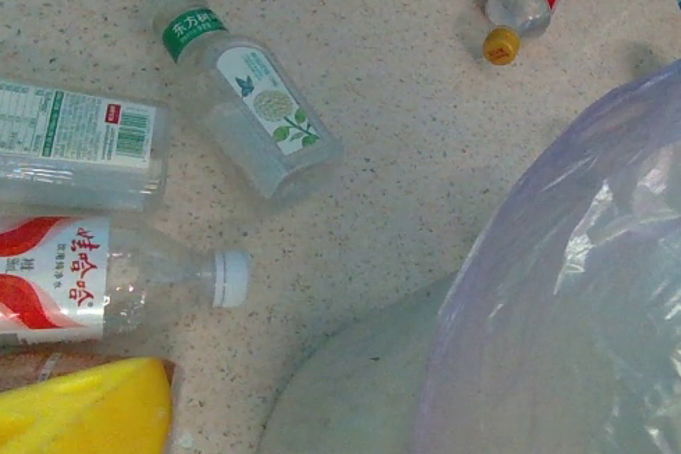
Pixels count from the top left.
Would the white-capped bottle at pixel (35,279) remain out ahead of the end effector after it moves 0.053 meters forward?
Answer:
yes
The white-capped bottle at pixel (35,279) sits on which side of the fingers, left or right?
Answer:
left
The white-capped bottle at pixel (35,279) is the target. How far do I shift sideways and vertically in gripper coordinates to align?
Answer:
0.165 meters left, 0.071 meters down
